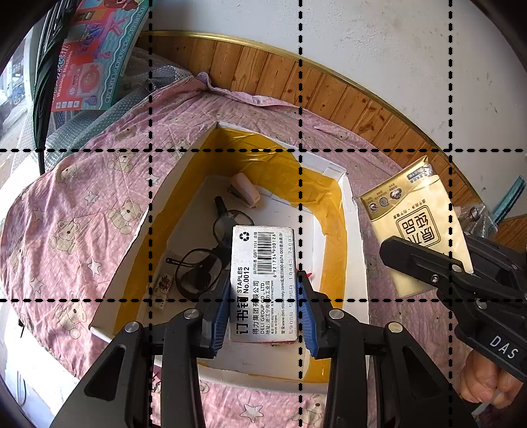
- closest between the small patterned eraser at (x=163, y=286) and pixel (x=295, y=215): the small patterned eraser at (x=163, y=286)
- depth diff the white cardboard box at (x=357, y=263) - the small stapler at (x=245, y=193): -123mm
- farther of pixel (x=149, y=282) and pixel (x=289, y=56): pixel (x=289, y=56)
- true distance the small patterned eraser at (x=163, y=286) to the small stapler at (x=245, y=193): 185mm
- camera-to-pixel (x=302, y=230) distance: 343mm
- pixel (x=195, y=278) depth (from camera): 235mm
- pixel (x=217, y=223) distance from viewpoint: 261mm
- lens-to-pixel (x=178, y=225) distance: 260mm
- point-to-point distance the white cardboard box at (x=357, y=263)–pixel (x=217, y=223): 177mm
